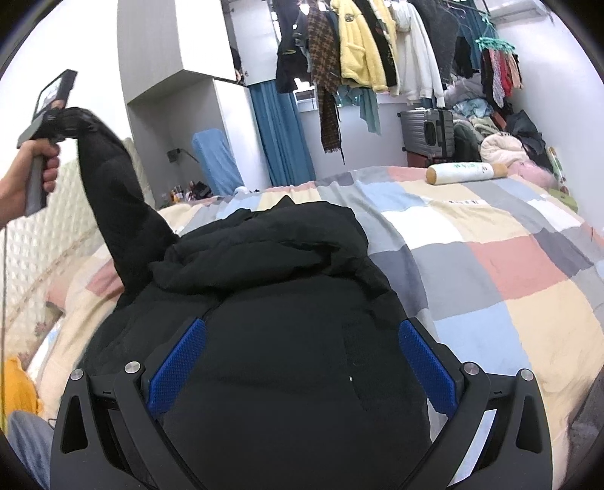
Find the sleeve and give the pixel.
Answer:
(117,196)

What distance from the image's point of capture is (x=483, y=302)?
0.875 ft

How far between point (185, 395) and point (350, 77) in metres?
1.368

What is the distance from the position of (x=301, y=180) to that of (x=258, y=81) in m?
1.060

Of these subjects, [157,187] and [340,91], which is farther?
[340,91]

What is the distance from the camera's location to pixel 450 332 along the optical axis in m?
0.248

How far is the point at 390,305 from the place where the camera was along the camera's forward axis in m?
0.267

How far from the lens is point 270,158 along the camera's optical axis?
6.721 ft

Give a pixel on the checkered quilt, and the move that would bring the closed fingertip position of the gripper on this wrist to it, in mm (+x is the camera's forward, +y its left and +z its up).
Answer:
[491,264], offset (197, -359, 11)

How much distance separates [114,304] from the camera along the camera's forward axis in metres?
0.455

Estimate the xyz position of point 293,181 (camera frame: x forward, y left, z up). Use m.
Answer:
(2.170, 0.062, 0.666)

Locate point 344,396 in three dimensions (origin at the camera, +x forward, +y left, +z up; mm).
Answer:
(195, -44, -145)

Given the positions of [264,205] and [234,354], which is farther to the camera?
[264,205]

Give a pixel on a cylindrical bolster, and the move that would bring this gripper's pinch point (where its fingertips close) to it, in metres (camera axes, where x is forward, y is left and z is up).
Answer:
[464, 172], offset (0.512, -0.588, 0.319)

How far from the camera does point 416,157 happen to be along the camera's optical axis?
1767 mm

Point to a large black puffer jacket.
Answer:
(272, 302)

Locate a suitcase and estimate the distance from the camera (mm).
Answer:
(427, 132), 1416 mm

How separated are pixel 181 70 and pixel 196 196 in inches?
30.42

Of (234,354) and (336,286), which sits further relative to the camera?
(336,286)

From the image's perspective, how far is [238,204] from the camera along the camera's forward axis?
848 millimetres

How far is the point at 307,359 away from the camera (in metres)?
0.243

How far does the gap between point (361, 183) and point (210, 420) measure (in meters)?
0.778
